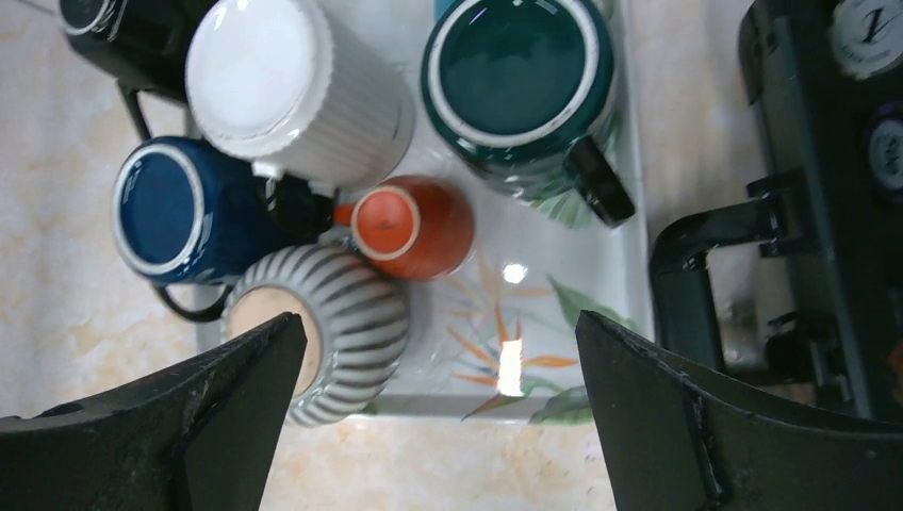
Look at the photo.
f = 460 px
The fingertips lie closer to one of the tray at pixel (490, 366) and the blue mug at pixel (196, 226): the tray.
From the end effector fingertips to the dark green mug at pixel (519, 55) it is 11.4 centimetres.
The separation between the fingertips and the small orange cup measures 9.5 centimetres.
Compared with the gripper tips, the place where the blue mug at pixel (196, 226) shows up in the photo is higher.
